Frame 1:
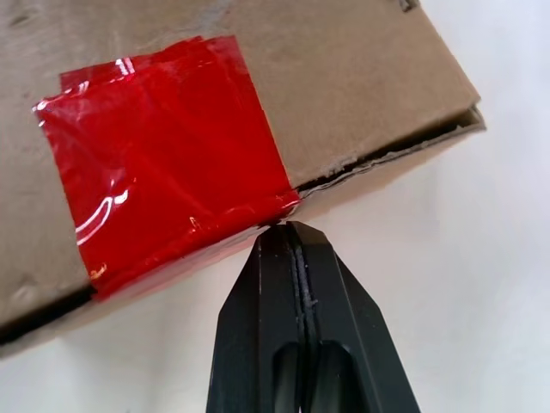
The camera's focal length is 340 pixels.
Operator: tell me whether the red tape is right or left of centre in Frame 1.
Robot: left
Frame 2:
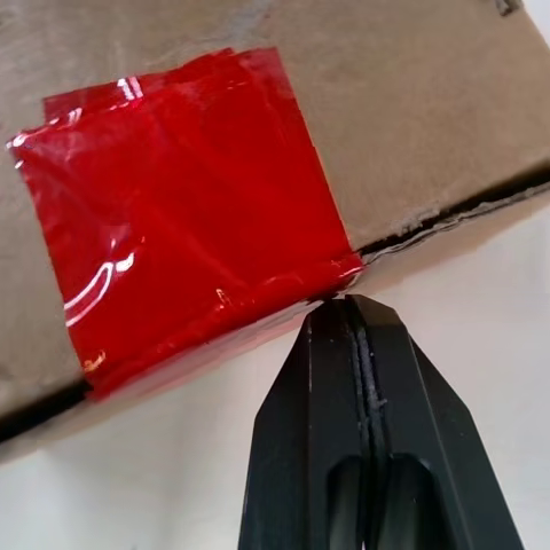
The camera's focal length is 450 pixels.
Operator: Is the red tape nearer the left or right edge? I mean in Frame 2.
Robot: left
